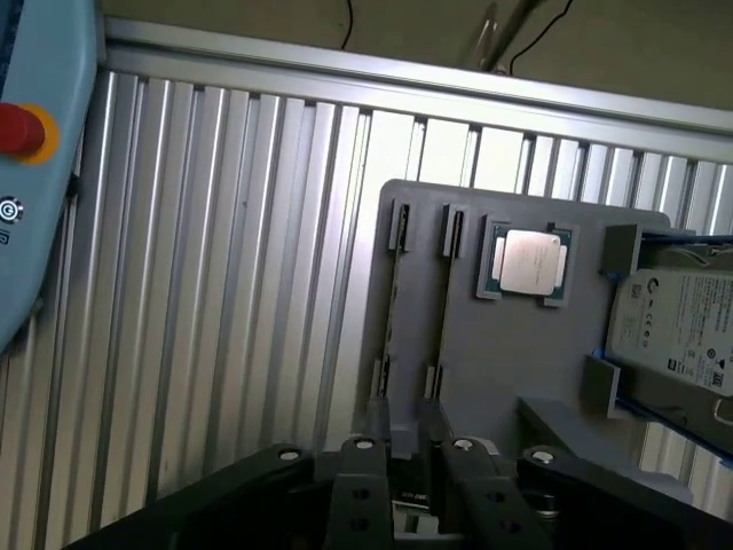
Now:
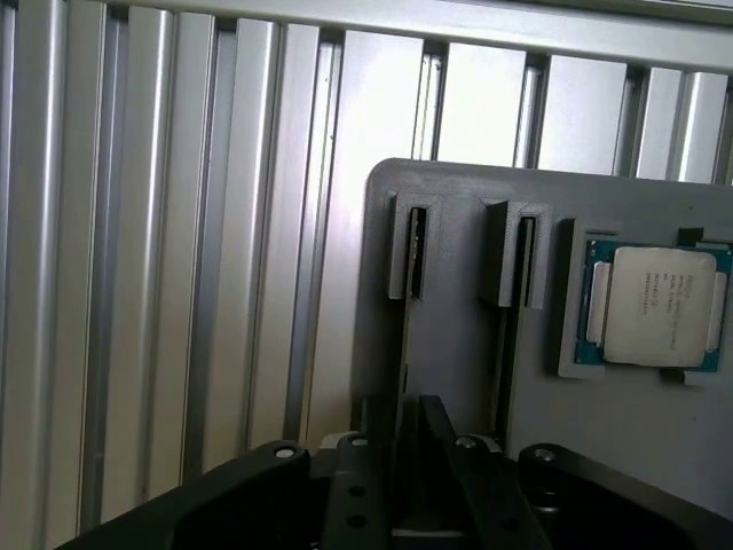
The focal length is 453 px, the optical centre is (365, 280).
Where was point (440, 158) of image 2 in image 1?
[420, 181]
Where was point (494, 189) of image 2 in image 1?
[448, 197]
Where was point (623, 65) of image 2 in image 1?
[521, 134]
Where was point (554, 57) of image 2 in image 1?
[484, 128]
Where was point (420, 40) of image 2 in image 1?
[412, 117]
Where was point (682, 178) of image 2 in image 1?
[553, 196]
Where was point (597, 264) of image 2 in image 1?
[498, 238]
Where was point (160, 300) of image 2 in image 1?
[266, 250]
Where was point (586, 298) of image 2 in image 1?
[492, 256]
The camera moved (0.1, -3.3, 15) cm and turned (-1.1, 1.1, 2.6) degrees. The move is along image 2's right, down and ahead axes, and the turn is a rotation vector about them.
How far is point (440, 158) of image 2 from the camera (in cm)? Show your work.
Same point in image 1: (420, 181)
Lens distortion: small
With the camera's turn undone = (420, 181) rotated by (1.1, -1.1, -2.6) degrees = (407, 170)
Disparity in x = 407 - 440 = -33 px
Pixels from centre = 407 - 365 = 42 px
Depth = (focal length * move right - pixels from centre * move ahead) / disparity = (453 * 0.1 - 42 * 15) / (-33) = (45.3 - 630) / (-33) = -584.7 / (-33) = 17.7 cm
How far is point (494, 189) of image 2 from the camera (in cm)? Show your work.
Same point in image 1: (448, 197)
Lens distortion: small
With the camera's turn undone = (448, 197) rotated by (1.1, -1.1, -2.6) degrees = (435, 185)
Disparity in x = 435 - 494 = -59 px
Pixels from centre = 435 - 365 = 70 px
Depth = (focal length * move right - pixels from centre * move ahead) / disparity = (453 * 0.1 - 70 * 15) / (-59) = (45.3 - 1050) / (-59) = -1004.7 / (-59) = 17.0 cm
